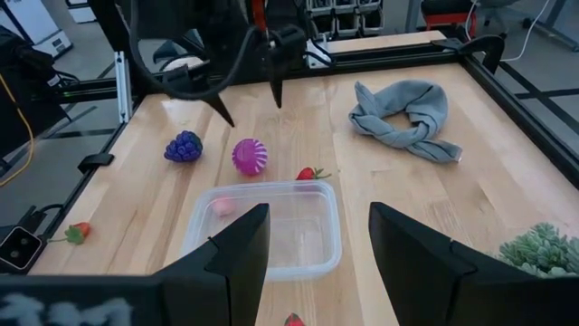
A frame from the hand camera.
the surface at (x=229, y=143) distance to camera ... 526 millimeters.
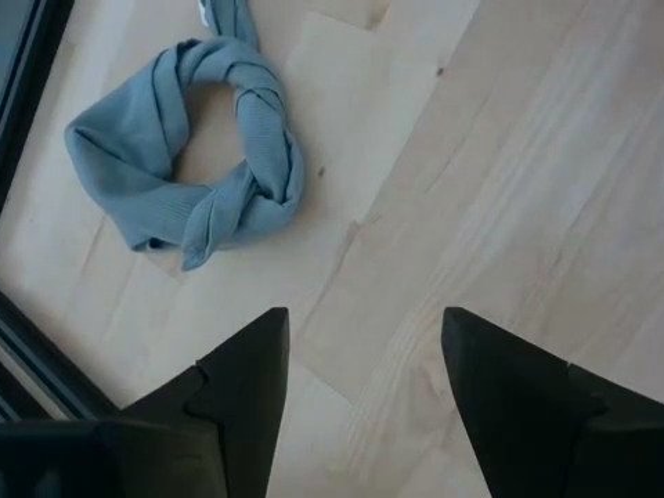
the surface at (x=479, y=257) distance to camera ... 230 millimeters.
